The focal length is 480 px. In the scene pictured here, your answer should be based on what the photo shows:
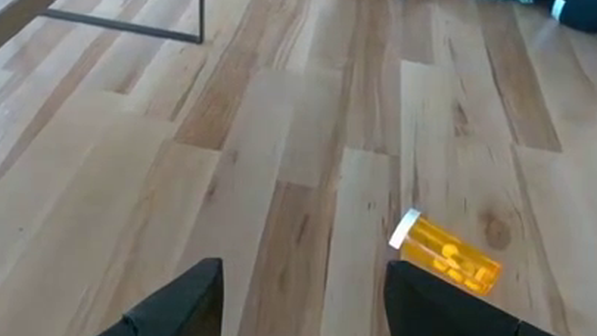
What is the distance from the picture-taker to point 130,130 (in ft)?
1.179

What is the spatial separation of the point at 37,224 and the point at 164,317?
0.257 meters

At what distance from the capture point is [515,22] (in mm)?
568

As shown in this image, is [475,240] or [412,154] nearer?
[475,240]

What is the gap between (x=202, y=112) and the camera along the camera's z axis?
38.5 cm

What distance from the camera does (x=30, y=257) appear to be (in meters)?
0.269

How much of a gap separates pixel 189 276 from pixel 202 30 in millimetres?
410

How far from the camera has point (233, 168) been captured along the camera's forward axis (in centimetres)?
34.4

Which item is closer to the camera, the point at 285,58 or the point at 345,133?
the point at 345,133

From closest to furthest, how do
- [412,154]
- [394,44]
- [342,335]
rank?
[342,335] → [412,154] → [394,44]

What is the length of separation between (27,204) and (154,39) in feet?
0.723

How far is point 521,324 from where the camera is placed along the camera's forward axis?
75 mm

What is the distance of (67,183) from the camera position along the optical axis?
12.34 inches

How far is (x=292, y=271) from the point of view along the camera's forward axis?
0.287 metres

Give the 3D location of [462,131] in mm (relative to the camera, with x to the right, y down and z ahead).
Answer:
(135, -29, 406)

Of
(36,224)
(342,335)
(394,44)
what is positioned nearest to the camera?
(342,335)

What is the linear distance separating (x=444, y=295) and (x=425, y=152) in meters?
0.306

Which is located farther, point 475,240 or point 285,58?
point 285,58

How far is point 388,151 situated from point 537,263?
0.130 m

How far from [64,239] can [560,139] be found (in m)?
0.394

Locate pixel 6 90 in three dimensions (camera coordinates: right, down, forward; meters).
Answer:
(-0.237, -0.063, 0.376)

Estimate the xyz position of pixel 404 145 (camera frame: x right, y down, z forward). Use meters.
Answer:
(0.083, -0.018, 0.386)

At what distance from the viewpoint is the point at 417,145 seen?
0.388m
